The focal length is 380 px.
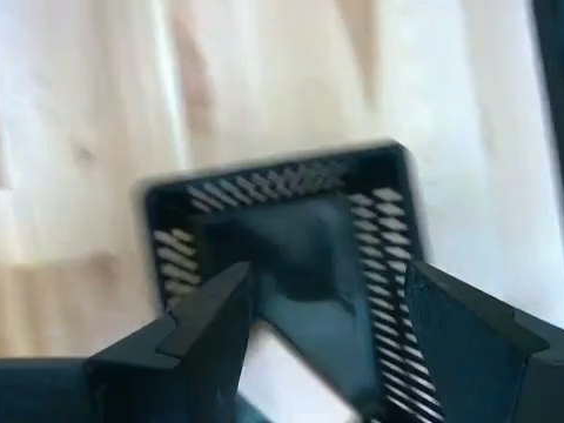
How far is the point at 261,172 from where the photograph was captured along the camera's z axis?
158 millimetres

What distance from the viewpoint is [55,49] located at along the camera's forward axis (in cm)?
19.5

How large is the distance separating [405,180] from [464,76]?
0.115 metres

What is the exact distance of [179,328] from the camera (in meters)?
0.067

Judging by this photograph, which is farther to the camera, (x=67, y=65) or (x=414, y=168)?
(x=414, y=168)

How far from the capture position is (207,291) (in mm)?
84

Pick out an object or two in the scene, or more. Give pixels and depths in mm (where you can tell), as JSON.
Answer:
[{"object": "black mesh tray", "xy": [391, 235]}, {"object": "pale block", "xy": [286, 364], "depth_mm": 175}]

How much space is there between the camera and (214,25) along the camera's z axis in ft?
0.684

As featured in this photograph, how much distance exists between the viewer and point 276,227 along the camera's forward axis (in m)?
0.207

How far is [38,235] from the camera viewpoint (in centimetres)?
19.0

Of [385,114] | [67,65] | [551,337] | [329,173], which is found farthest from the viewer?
[385,114]

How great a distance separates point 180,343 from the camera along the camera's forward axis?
62mm

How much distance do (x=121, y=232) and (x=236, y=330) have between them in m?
0.132

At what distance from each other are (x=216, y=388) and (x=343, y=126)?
0.174 metres

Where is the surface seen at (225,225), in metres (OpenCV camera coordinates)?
(-0.030, 0.007, 0.204)

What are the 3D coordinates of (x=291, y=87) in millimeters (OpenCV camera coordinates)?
(6, -70, 214)

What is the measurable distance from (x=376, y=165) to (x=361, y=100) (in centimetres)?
6.3

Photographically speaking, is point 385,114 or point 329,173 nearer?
point 329,173
